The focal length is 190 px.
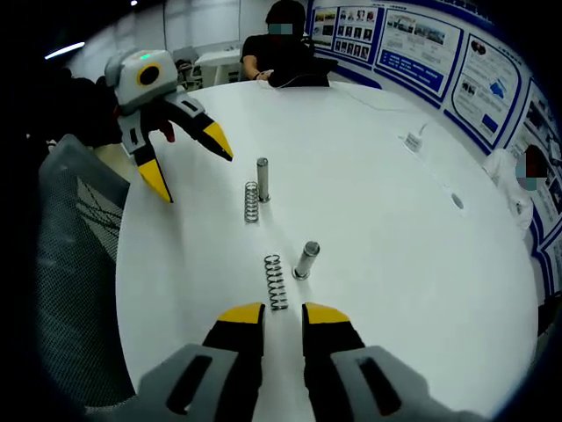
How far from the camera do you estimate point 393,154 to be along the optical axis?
31.8 cm

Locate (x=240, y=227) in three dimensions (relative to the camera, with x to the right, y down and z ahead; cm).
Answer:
(-4.9, 1.1, 20.1)

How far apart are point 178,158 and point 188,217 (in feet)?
0.437

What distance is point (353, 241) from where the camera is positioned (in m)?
0.199

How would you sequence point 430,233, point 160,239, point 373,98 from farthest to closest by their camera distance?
point 373,98 > point 430,233 > point 160,239

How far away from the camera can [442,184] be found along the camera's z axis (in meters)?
0.289

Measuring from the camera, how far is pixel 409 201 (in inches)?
9.63

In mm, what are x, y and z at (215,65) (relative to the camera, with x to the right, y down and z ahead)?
(-682, -1508, 1289)

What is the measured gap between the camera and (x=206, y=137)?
6.85 inches

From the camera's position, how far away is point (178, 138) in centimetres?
30.2

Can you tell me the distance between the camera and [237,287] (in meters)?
0.163

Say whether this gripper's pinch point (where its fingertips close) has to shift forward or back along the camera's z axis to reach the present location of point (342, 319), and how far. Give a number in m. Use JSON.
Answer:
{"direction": "back", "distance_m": 0.049}

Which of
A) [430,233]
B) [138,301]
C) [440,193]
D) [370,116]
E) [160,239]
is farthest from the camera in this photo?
[370,116]

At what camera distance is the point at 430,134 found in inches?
17.63

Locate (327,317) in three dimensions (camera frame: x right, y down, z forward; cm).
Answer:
(2.1, 4.9, 8.0)

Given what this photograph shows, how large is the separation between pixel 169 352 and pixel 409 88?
268.9cm

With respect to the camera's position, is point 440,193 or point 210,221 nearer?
point 210,221

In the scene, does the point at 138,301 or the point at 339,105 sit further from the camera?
the point at 339,105

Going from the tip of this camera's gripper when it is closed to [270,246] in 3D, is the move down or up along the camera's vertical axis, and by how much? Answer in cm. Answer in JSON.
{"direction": "up", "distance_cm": 3.1}

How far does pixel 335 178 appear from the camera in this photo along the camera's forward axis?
0.838 feet

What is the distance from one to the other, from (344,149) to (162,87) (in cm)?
29.7

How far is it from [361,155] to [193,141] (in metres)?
0.308

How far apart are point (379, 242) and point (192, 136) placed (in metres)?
0.254

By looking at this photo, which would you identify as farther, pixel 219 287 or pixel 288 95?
pixel 288 95

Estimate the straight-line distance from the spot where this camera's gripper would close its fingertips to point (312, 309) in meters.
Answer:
0.034

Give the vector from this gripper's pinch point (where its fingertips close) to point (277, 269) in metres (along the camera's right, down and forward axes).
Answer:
(-0.011, -0.011, 0.050)

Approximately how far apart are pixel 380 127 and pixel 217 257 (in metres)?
0.460
